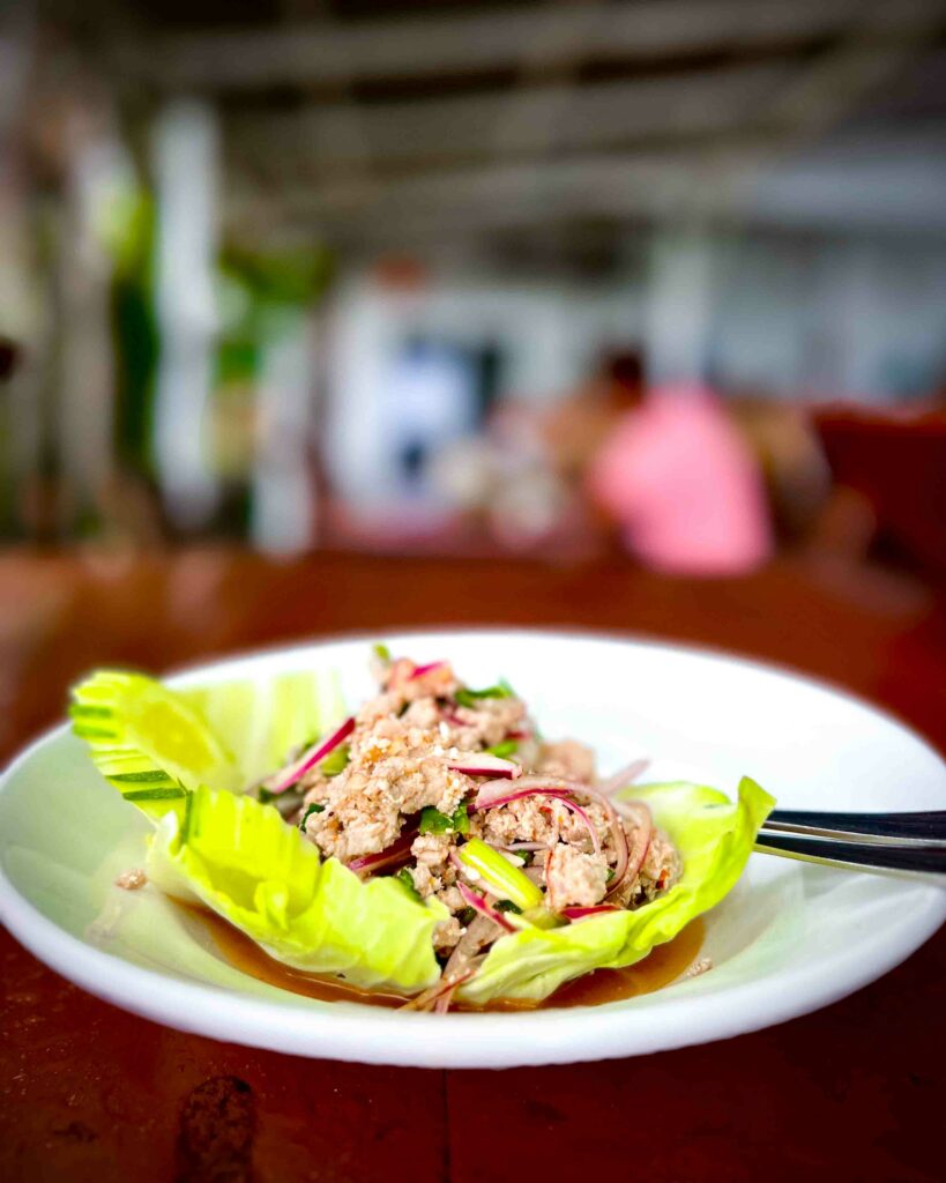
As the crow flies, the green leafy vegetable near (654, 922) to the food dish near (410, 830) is 0.067m.
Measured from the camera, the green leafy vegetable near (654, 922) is 0.311m away.
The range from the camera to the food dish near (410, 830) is 0.339m.
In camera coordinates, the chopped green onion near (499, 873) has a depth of 0.315m.
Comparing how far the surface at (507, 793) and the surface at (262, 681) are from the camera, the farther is the surface at (262, 681).
